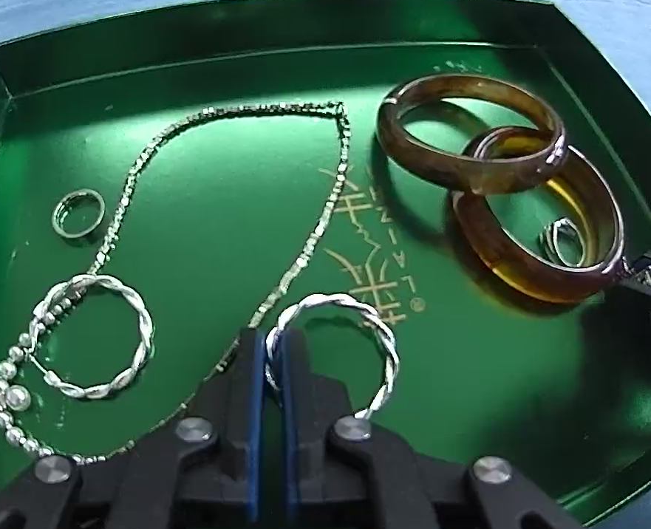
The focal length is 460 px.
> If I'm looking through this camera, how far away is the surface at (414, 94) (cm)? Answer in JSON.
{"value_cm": 17.8}
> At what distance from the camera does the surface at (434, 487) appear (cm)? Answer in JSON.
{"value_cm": 7.5}
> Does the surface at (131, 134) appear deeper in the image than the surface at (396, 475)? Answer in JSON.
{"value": true}
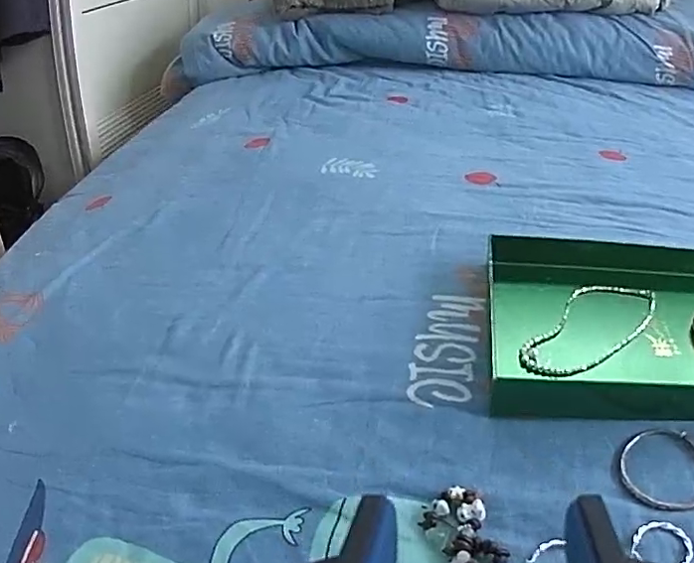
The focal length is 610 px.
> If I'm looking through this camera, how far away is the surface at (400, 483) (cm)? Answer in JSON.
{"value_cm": 38.1}
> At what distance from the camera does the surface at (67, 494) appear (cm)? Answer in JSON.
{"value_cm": 40.4}
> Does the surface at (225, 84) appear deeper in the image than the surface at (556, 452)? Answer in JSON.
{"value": true}
